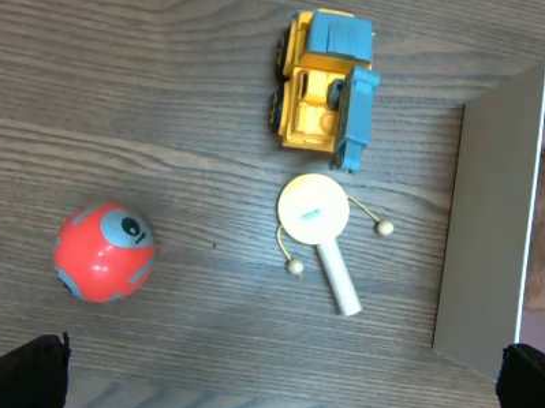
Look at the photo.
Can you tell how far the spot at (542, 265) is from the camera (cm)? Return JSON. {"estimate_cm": 26.5}
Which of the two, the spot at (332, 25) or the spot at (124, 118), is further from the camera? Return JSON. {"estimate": "spot at (124, 118)"}
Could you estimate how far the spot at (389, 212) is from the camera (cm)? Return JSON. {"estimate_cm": 33.0}
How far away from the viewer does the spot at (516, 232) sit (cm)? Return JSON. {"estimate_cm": 25.0}
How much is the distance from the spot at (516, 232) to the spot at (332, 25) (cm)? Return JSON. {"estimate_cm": 16.4}
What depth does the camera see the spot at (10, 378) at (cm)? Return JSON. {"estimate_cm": 7.7}
